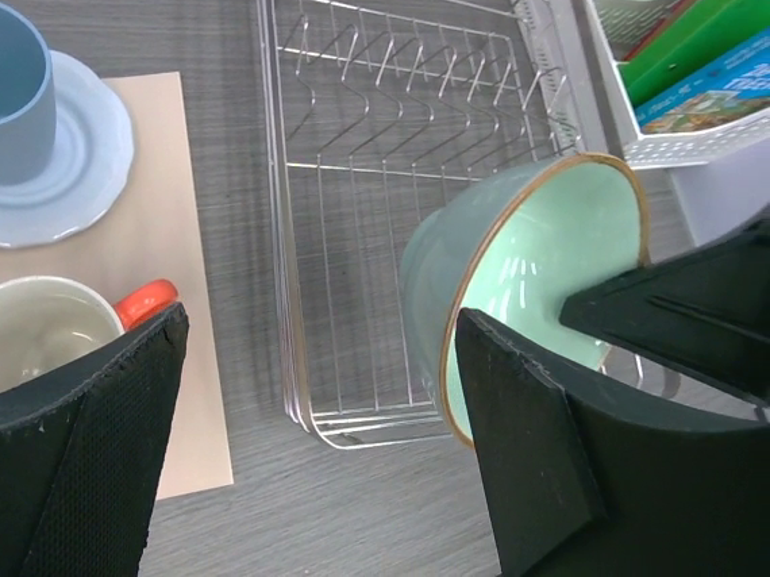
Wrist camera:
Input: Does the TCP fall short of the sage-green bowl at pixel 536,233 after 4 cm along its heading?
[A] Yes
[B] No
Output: [A] Yes
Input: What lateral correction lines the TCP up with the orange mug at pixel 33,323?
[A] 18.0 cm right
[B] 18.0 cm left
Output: [B] 18.0 cm left
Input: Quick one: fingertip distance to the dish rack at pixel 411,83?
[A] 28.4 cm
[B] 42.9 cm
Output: [B] 42.9 cm
